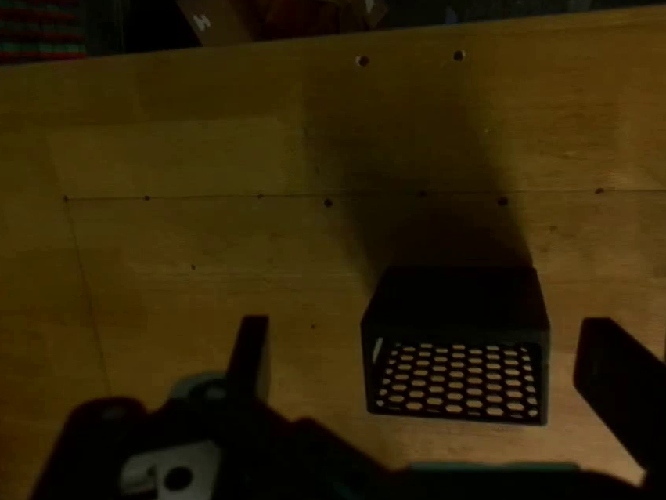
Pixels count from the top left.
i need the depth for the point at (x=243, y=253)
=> 0.596 meters.
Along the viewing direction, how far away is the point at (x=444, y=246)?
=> 0.541 meters.
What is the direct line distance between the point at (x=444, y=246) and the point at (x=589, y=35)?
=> 0.208 meters.
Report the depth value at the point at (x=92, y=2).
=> 1.431 meters.
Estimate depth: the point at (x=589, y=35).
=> 0.460 meters.
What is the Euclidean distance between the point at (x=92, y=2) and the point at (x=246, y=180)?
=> 1.144 meters.
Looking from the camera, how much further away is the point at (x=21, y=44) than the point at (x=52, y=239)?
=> 0.556 meters.
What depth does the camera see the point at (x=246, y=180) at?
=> 0.571 meters.
